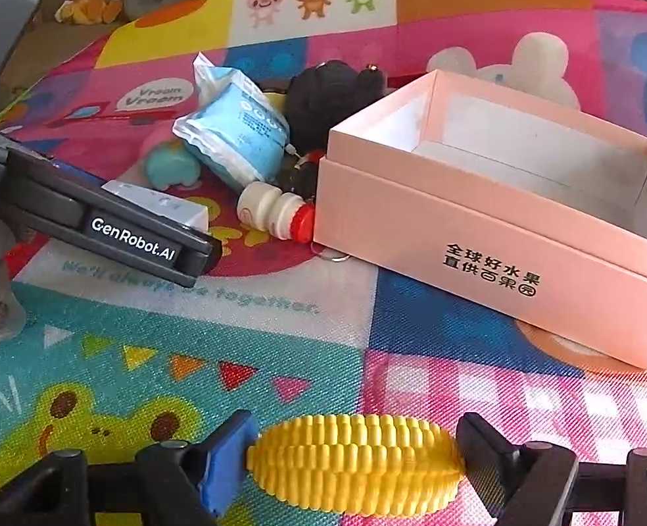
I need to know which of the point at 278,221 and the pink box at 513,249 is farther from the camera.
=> The point at 278,221
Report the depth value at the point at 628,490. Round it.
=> Approx. 7 cm
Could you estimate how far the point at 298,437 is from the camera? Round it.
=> Approx. 12 cm
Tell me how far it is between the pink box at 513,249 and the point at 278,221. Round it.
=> Approx. 13 cm
